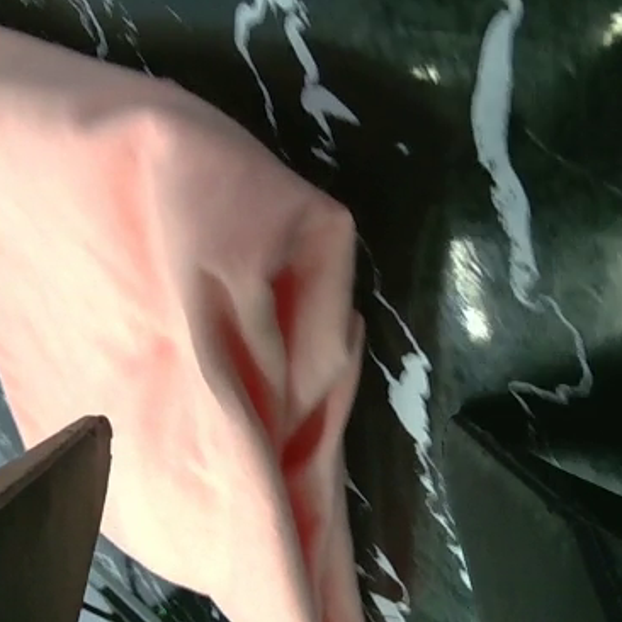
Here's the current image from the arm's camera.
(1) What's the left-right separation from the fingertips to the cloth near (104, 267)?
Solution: Something like 0.04 m to the left.
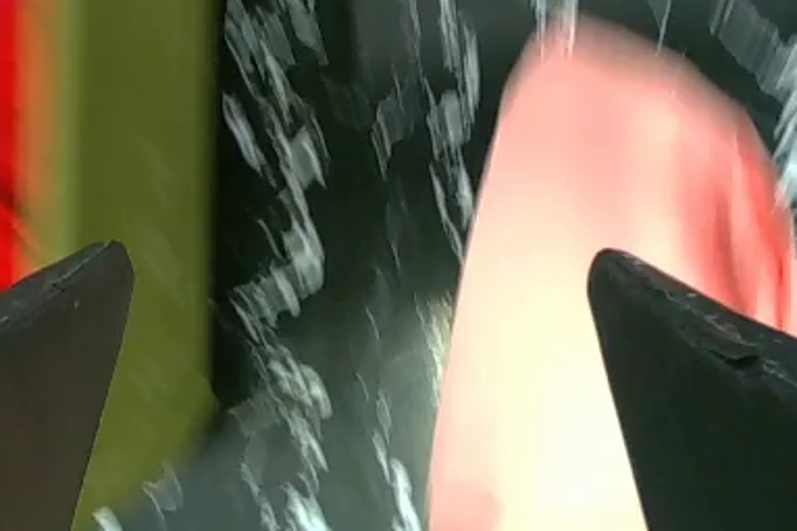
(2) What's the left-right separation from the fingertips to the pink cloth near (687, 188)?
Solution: Something like 0.14 m to the right.
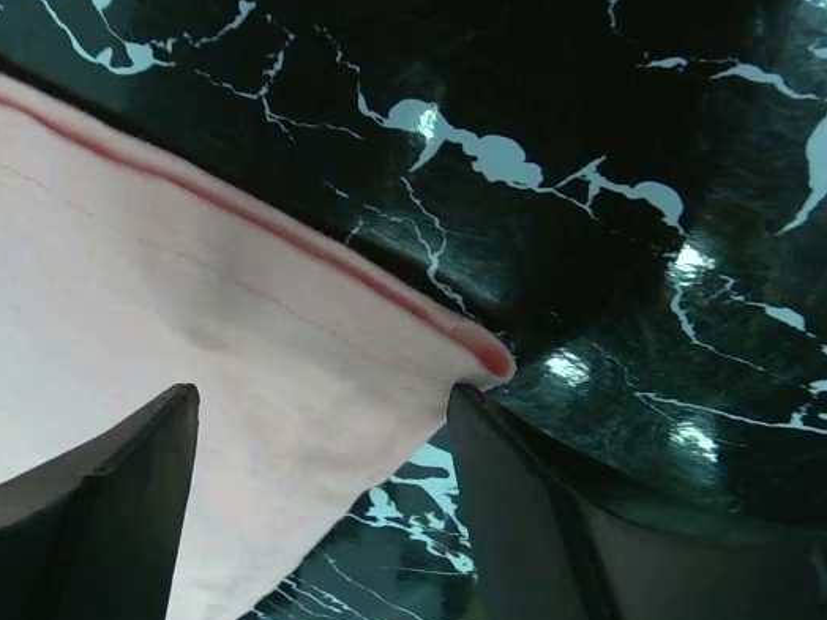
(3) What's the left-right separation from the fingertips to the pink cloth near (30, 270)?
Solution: Something like 0.08 m to the left.
